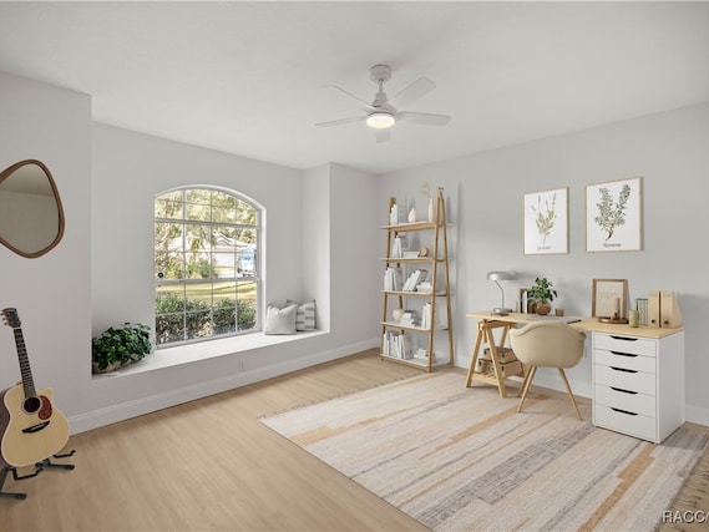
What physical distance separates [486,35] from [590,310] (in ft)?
8.85

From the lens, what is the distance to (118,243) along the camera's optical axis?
3.76 m

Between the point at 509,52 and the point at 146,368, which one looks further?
the point at 146,368

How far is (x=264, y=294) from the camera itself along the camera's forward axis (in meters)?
5.05

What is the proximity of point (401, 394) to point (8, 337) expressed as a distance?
3.07 metres

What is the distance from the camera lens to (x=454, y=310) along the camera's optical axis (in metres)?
4.81

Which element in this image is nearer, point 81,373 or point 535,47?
point 535,47

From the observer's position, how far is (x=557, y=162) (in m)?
3.89

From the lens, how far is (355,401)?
358 cm

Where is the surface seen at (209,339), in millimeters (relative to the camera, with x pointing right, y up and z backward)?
(-1675, -853, -4590)

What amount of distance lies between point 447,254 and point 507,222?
811mm

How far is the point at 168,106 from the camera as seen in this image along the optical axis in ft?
10.4

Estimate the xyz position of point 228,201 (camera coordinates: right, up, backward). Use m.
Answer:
(-1.52, 0.78, -4.79)

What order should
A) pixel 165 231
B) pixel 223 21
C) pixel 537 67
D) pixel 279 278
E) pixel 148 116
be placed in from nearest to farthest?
pixel 223 21, pixel 537 67, pixel 148 116, pixel 165 231, pixel 279 278

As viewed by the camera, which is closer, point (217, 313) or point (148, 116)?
point (148, 116)

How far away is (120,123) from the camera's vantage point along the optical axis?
360 centimetres

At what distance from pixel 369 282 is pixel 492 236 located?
6.16 feet

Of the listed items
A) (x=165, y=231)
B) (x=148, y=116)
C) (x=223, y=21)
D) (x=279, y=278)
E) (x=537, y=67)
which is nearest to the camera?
(x=223, y=21)

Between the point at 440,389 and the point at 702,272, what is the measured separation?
7.71 ft

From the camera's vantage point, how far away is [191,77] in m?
2.66

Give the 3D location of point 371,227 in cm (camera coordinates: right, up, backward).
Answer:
(25, 55, -564)

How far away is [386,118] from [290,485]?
7.66 feet

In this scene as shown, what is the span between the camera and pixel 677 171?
3196mm
